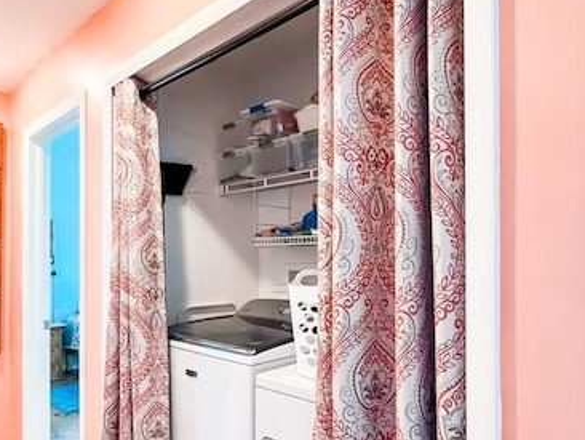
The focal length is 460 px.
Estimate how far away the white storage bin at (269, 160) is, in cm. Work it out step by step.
Opposite edges: (241, 172), (291, 162)
True size ≈ 27.3 cm
Apparent size = √((291 - 241)² + (172 - 162)²) = 51 px
Depth = focal length · true size / apparent size = 460 · 27.3 / 51 = 246.2 cm
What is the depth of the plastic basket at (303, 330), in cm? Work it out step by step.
Opposite edges: (305, 269), (305, 376)
True size ≈ 34.0 cm
Apparent size = 376 - 269 = 107 px
Depth = focal length · true size / apparent size = 460 · 34.0 / 107 = 146.2 cm
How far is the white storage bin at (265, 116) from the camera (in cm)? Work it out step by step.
Opposite edges: (240, 115), (298, 110)
True size ≈ 27.4 cm
Apparent size = √((298 - 240)² + (115 - 110)²) = 58 px
Depth = focal length · true size / apparent size = 460 · 27.4 / 58 = 217.3 cm
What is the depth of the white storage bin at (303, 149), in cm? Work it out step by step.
Opposite edges: (303, 132), (303, 170)
True size ≈ 17.8 cm
Apparent size = 170 - 132 = 38 px
Depth = focal length · true size / apparent size = 460 · 17.8 / 38 = 215.5 cm
